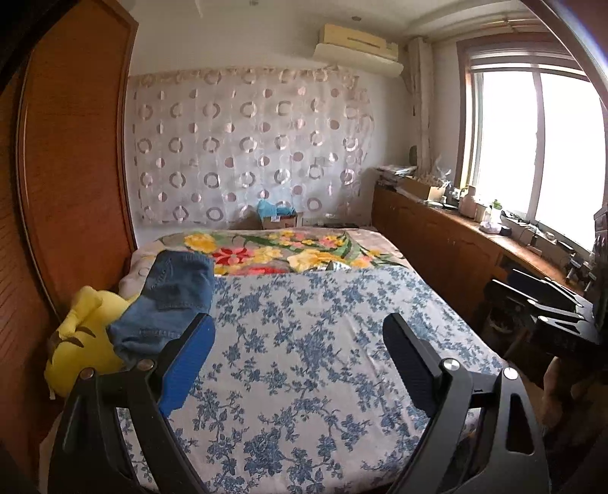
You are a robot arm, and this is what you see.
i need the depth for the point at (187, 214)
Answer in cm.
Around 193 centimetres

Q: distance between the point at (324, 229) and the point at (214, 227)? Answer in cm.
Around 104 centimetres

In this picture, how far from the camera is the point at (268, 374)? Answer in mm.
Around 313 millimetres

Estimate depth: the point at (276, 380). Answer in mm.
Around 304 millimetres

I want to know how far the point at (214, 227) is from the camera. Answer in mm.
Around 2048 millimetres

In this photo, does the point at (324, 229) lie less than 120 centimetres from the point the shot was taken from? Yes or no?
No

